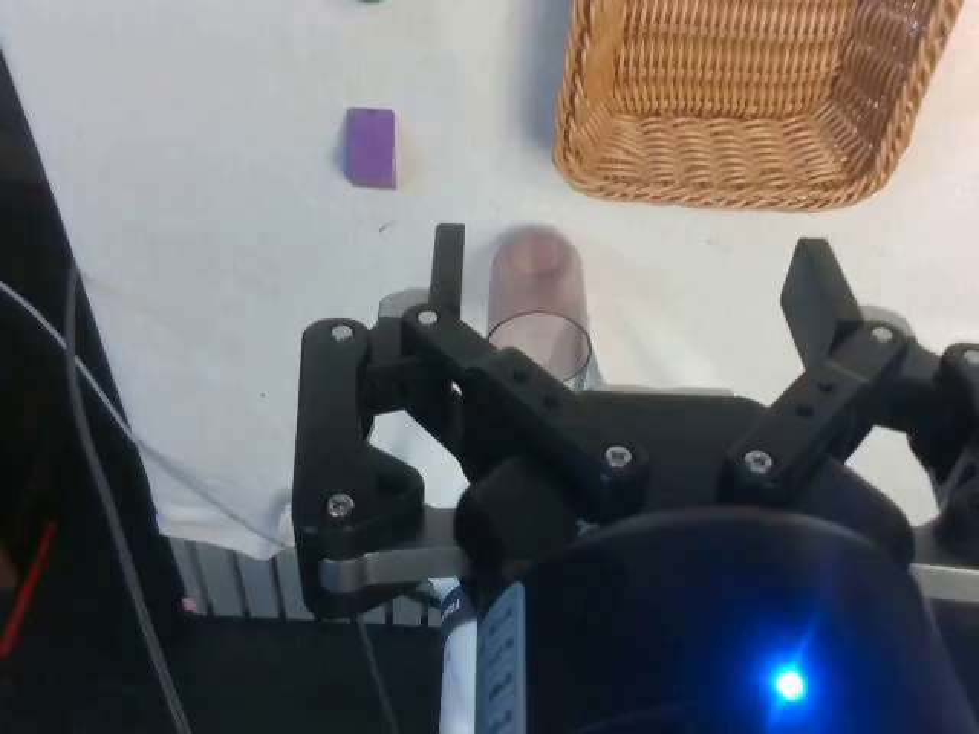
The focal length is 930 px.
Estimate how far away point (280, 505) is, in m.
0.892
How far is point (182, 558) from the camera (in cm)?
96.8
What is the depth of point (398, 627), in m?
1.069
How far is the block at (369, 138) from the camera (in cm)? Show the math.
Actual span ≈ 4.8 cm
Edges: (369, 107), (369, 187)
Span in pixels = 187 − 107 = 80 px
Depth = focal length × actual span ÷ span in pixels = 930 × 4.8 ÷ 80 = 55.8 cm
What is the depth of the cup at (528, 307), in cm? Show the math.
Actual span ≈ 6.3 cm
Edges: (488, 307), (586, 307)
Span in pixels = 586 − 488 = 98 px
Depth = focal length × actual span ÷ span in pixels = 930 × 6.3 ÷ 98 = 59.8 cm
